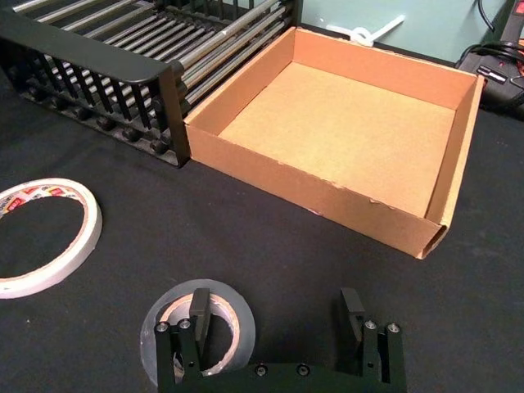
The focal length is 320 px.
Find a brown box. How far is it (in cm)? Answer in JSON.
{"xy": [352, 131], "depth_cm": 30.6}
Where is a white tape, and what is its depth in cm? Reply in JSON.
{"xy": [50, 274], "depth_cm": 20.0}
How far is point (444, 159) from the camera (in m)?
0.272
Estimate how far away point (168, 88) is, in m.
0.217
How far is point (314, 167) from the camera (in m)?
0.275
